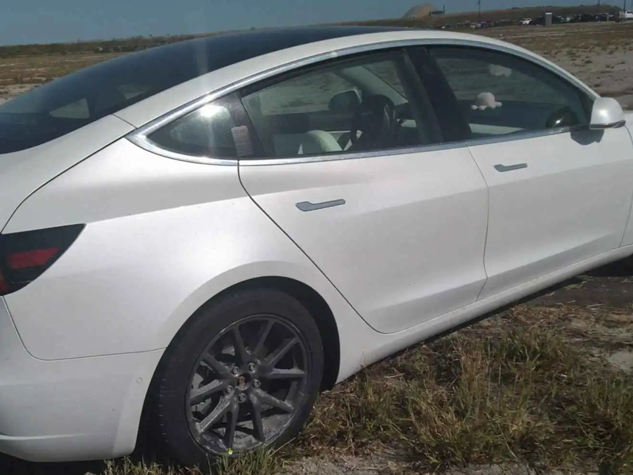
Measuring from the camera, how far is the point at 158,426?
7.73ft

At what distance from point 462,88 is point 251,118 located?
128cm

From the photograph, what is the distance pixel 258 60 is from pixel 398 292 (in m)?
1.10

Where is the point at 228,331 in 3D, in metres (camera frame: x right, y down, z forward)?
(-0.31, 0.33, 2.47)

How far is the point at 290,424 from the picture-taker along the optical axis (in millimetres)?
2724

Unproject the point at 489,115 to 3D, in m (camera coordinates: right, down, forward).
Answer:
(0.91, -0.64, 3.85)

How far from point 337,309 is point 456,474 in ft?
2.46

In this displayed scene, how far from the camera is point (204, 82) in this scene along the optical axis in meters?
2.62

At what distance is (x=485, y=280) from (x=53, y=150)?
2.01 metres

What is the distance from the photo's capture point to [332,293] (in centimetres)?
273

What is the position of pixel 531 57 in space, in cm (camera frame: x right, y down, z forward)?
(109, -91, 373)

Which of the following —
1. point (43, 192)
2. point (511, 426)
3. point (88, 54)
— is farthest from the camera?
point (88, 54)

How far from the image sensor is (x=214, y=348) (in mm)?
2480

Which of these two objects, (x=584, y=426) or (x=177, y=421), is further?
(x=584, y=426)

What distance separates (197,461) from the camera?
248 centimetres

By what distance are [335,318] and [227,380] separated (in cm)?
51

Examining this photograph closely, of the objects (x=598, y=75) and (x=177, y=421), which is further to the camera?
(x=598, y=75)

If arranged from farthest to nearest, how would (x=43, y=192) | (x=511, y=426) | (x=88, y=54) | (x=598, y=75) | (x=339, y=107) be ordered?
(x=88, y=54), (x=598, y=75), (x=339, y=107), (x=511, y=426), (x=43, y=192)

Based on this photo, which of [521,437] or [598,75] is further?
[598,75]

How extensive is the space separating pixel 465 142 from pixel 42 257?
1961mm

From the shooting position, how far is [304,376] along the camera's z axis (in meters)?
2.72

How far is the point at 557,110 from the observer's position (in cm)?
384

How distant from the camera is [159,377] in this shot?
232 cm
